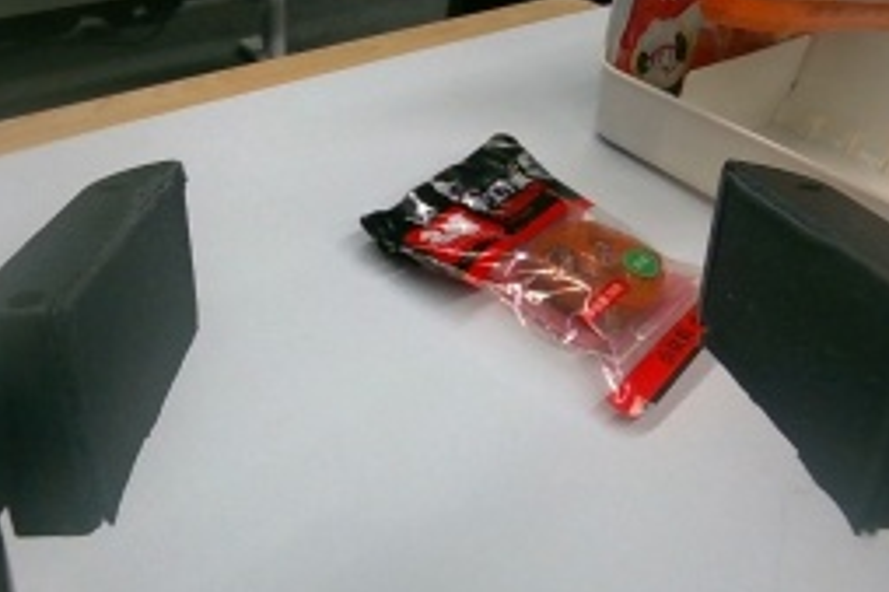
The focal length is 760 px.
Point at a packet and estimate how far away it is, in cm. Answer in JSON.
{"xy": [554, 267], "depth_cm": 33.7}
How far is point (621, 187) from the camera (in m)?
0.43
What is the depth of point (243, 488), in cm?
25.8
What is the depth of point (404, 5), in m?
2.50
